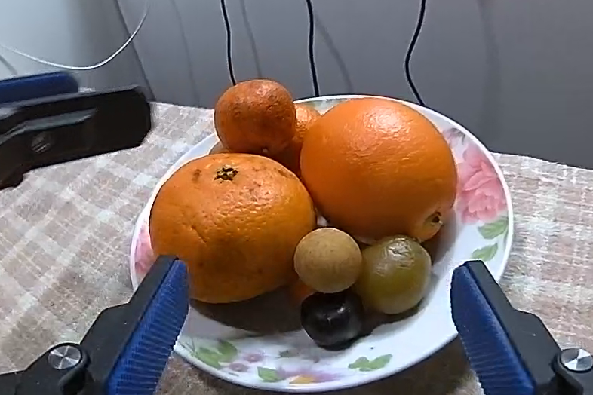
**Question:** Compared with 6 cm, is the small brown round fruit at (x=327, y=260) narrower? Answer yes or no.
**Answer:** Yes.

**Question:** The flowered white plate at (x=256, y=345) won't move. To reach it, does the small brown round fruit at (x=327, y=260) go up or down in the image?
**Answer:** Down.

